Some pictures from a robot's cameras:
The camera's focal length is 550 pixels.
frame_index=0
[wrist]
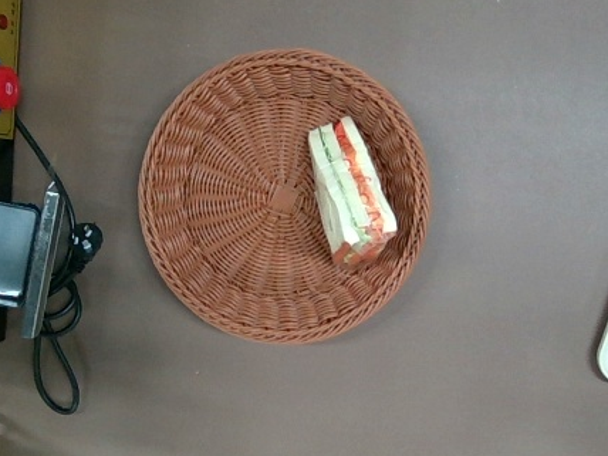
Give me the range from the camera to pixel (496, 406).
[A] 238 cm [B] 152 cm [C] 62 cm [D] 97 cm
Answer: C
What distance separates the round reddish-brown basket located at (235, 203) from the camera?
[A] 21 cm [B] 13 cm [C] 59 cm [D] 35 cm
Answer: C
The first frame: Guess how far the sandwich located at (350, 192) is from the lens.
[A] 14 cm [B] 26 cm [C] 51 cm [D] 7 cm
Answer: C
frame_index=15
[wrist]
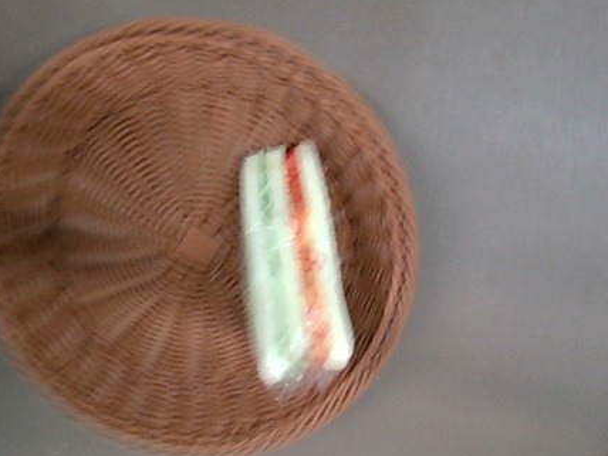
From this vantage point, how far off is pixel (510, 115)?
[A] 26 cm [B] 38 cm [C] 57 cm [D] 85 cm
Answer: B
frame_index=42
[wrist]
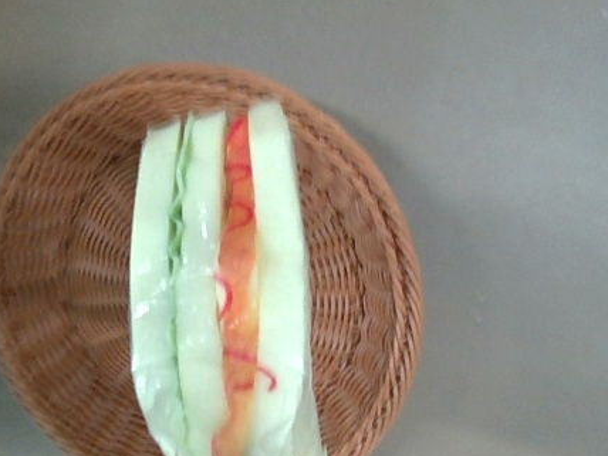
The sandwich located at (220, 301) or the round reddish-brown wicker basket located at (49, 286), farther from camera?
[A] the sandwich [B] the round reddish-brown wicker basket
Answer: B
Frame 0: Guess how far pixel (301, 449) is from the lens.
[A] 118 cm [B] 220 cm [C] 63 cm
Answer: C
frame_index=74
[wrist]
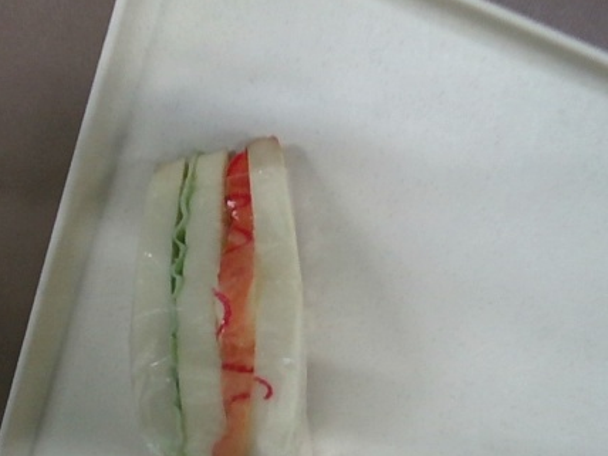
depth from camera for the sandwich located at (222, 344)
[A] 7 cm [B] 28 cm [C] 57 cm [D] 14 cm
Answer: D
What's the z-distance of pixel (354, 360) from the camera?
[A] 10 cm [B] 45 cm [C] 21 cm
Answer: C
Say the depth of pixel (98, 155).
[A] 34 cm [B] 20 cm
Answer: B
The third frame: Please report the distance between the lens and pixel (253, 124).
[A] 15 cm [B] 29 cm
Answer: A
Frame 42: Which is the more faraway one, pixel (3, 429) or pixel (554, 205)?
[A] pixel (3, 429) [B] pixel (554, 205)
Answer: A
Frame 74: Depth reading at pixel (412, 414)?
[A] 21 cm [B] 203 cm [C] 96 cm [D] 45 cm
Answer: A
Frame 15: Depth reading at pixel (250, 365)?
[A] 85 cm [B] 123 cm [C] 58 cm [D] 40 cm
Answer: D
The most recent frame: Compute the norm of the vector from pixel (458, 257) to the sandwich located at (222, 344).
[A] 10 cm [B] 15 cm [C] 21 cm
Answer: A
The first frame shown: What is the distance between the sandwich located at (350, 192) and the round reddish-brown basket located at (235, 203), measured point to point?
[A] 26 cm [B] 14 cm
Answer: B
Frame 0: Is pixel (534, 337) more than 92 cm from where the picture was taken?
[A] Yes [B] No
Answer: B
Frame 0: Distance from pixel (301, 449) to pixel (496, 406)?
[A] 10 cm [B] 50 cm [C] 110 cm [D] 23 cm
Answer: D
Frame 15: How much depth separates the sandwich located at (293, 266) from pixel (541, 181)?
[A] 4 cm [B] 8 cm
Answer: B
